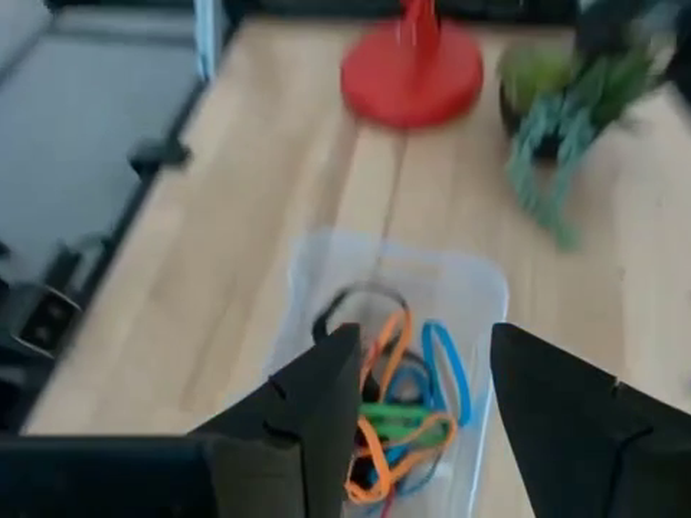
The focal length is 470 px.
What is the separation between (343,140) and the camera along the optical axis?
456 mm

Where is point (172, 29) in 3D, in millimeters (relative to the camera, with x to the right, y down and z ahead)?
(-733, -975, 2037)

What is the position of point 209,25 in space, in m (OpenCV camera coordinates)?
(-0.148, -0.256, 0.522)

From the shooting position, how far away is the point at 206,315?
0.38 m

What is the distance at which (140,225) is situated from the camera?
435mm

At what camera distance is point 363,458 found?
27.8 cm

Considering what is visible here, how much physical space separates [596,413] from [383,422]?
0.804 feet

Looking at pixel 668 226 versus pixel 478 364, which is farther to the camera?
pixel 668 226

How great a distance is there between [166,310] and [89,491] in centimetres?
37.0

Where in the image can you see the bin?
[399, 311]

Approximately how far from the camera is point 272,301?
37.6cm

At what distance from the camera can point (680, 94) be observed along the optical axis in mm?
202

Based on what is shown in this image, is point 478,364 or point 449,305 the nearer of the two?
point 478,364

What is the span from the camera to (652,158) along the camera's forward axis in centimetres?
39.7

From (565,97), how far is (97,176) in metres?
1.63

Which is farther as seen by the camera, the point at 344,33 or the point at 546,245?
the point at 344,33

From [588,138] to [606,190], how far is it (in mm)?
62

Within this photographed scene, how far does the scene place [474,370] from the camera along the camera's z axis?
32.6cm
